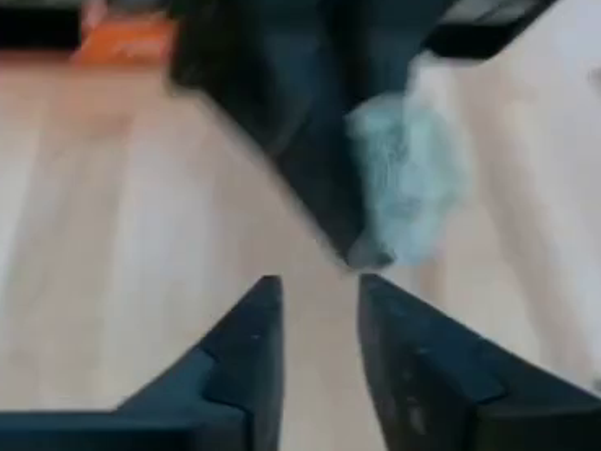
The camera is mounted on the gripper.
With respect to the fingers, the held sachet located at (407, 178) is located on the right.
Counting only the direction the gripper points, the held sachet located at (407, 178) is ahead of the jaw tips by 0.02 meters.
